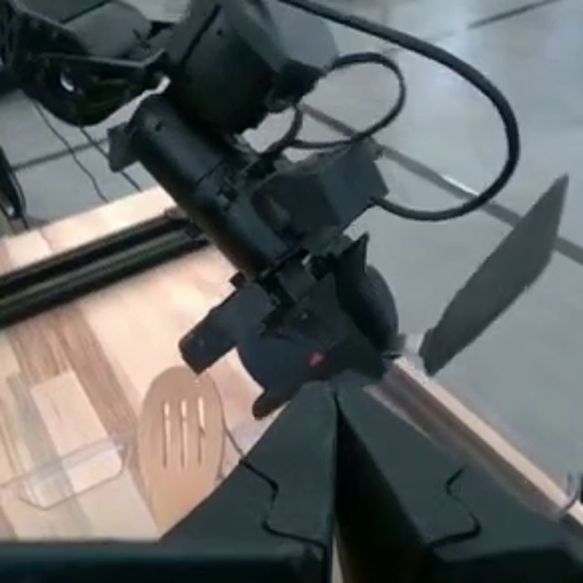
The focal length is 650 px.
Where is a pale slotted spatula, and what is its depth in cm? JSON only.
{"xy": [179, 433], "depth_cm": 41.7}
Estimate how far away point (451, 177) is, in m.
2.578
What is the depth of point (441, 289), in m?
2.040
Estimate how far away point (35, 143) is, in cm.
318.4
